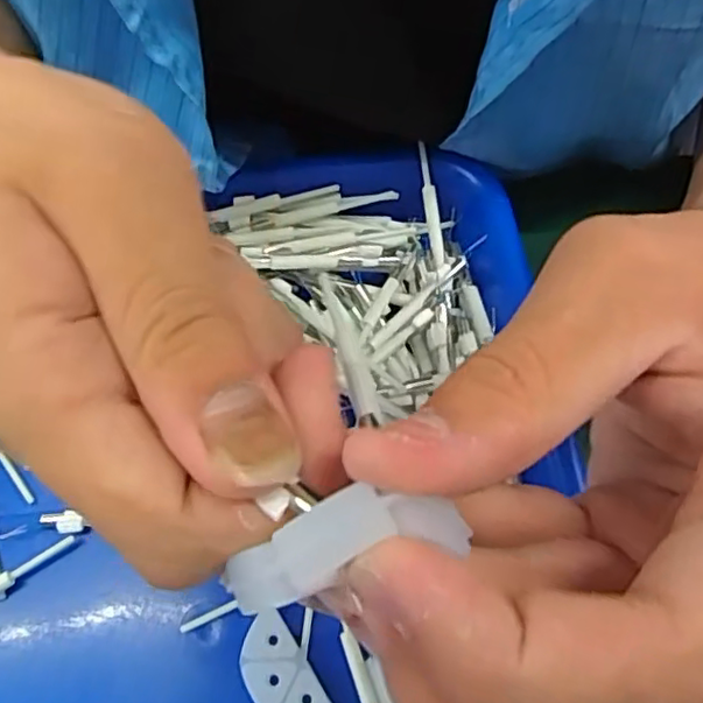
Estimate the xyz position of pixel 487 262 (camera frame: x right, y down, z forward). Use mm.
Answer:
(50, -33, 265)

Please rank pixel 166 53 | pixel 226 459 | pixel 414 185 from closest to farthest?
pixel 226 459 < pixel 166 53 < pixel 414 185

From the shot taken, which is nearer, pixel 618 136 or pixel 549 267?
pixel 549 267

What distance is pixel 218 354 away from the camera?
112 mm

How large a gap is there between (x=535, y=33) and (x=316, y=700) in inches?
7.90

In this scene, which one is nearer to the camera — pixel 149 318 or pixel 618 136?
pixel 149 318

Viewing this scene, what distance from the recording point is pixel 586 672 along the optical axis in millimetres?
88

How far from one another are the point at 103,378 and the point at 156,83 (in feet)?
0.375

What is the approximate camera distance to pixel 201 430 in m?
0.107

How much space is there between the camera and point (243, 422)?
10.7cm

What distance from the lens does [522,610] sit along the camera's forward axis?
9.4 cm

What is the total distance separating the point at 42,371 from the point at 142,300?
0.78 inches

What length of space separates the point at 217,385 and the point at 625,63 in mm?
170

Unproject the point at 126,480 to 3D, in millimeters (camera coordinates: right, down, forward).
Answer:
(-35, 20, 107)

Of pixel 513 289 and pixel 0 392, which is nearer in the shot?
pixel 0 392

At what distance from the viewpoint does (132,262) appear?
116 millimetres

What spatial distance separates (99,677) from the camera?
0.727 feet

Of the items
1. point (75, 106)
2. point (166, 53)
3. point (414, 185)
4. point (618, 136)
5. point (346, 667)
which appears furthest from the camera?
point (414, 185)

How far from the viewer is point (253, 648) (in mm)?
219

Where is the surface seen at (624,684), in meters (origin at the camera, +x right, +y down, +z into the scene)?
(0.033, 0.041, 0.089)

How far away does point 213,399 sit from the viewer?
10.9 cm

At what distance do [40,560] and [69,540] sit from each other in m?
0.011

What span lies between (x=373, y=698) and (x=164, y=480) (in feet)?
0.458
